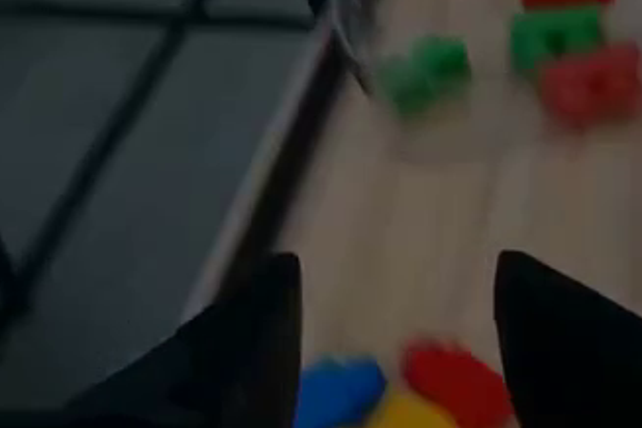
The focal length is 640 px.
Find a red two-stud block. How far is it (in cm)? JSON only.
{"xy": [591, 91], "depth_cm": 41.8}
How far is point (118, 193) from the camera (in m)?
1.636
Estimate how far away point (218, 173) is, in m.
1.589
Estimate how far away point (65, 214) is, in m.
1.644
